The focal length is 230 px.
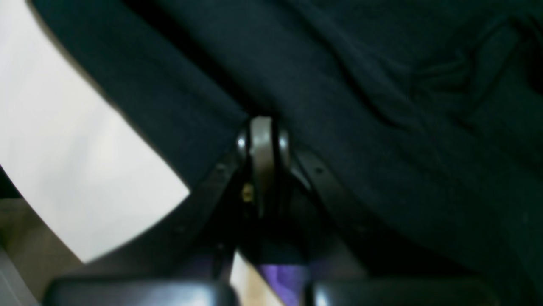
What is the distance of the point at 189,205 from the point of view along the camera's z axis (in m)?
0.066

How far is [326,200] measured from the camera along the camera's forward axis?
0.068 metres

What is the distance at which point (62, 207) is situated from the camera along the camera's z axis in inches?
5.42

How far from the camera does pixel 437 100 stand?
0.124 meters

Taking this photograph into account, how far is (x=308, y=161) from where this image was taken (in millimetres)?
84

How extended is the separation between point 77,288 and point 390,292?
1.95 inches

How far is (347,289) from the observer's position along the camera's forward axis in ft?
0.119

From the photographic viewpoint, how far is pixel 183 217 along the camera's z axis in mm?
62

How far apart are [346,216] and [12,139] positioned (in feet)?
0.655

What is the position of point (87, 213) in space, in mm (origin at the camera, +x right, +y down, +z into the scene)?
(-109, 36, 136)

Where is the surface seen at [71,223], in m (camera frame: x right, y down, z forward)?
(-0.119, 0.042, 0.137)

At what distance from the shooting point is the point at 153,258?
0.049 m
